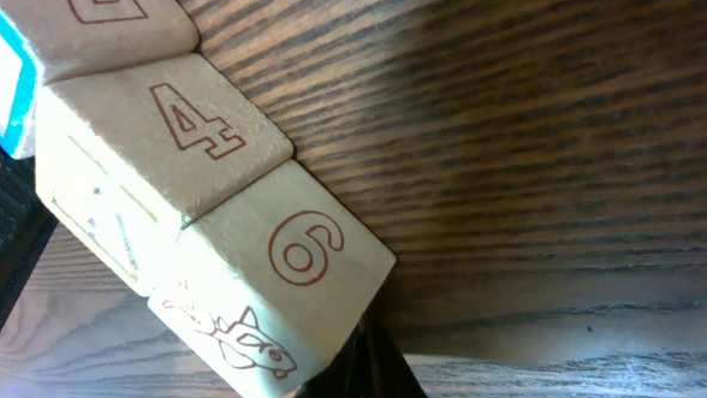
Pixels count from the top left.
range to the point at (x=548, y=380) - 7.9 cm.
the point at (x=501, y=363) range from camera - 8.3 cm.
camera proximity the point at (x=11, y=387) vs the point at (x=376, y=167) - The point at (x=376, y=167).
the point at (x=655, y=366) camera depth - 6.7 cm.
